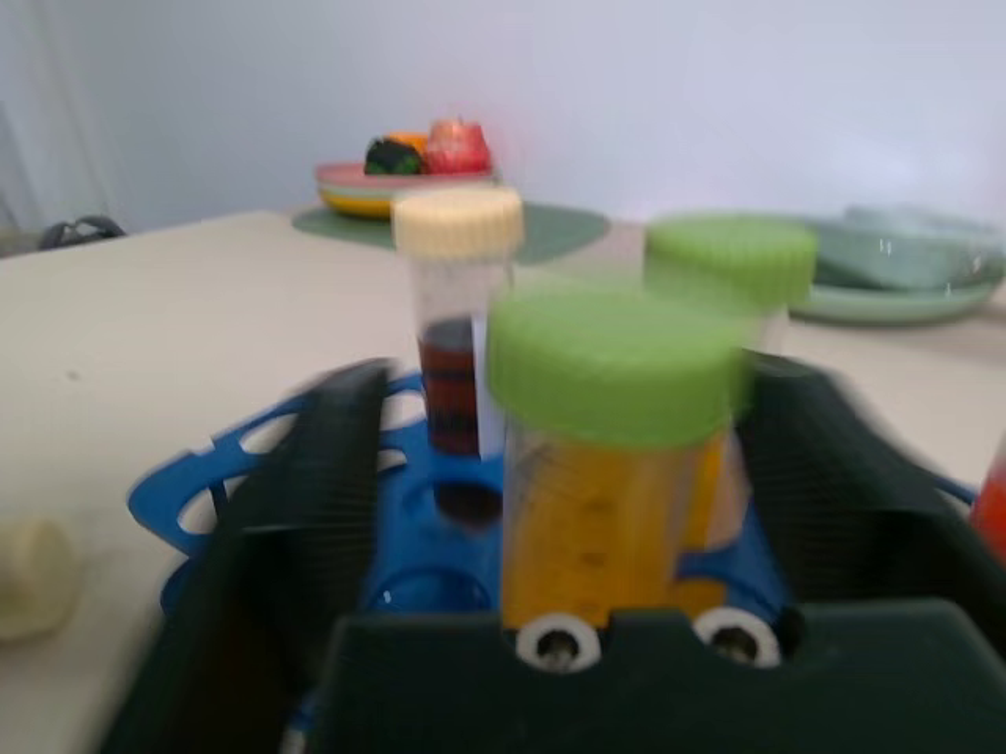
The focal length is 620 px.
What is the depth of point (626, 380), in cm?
7.7
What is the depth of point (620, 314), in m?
0.090
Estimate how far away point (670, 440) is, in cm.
8.0
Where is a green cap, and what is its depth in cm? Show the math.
Pixel: (609, 368)
Endpoints: (488, 368), (744, 368)
Span in pixels = 744 - 488 = 256 px
Real span ~ 3.5 cm
Depth = focal length * real span / span in pixels = 620 * 3.5 / 256 = 8.5 cm
